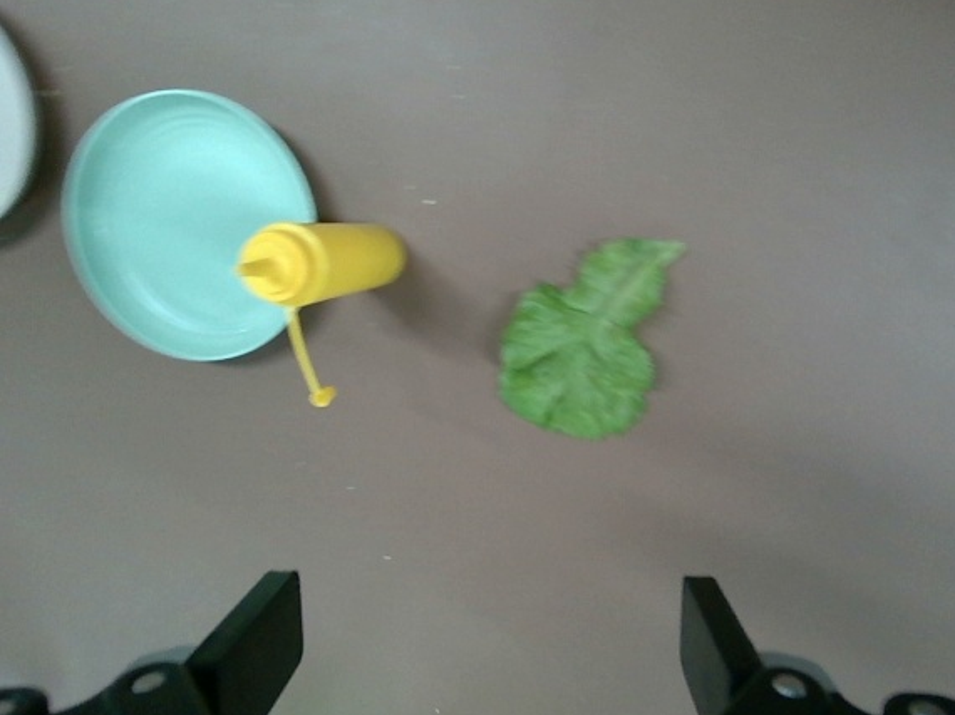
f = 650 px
(1) Is the yellow squeeze bottle at x=295, y=267 neither left of the centre nor in the exact middle of the photo?
Solution: no
(2) From the camera's view, a person staring at the yellow squeeze bottle at x=295, y=267 hears 'look at the green lettuce leaf'. Which way do they turn, left or right?
Solution: right
(3) Compared with the yellow squeeze bottle at x=295, y=267, does the green lettuce leaf have more room between it and the photo's bottom edge?
Solution: no
(4) Once the picture is rotated 180 degrees, which would have the smaller top-origin y pixel value, the yellow squeeze bottle at x=295, y=267 or the green lettuce leaf?
Solution: the green lettuce leaf
